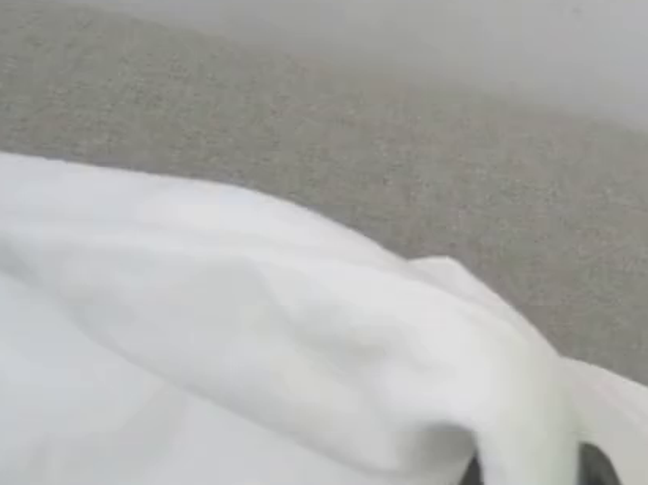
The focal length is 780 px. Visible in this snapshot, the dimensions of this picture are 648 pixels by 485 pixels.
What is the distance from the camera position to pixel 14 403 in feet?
0.550

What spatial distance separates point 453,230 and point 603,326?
68mm

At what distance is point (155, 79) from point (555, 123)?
170 mm

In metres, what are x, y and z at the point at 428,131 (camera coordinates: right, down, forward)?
(0.043, -0.046, 0.338)

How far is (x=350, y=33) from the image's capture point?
457mm

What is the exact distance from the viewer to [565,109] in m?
0.469

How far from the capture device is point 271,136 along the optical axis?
317mm

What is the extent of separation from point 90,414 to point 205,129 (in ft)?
0.549

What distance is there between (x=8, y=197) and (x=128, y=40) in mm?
172

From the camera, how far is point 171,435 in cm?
16.0

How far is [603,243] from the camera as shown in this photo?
311 millimetres

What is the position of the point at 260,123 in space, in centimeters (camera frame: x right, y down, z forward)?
(-2.2, -4.4, 32.2)

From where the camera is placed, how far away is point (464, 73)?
1.519 ft

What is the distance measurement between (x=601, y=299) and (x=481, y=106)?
114 mm

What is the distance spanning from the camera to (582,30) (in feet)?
1.412

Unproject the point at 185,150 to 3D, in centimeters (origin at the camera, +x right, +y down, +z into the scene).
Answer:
(-4.6, -3.1, 30.4)

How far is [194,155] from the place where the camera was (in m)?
0.302
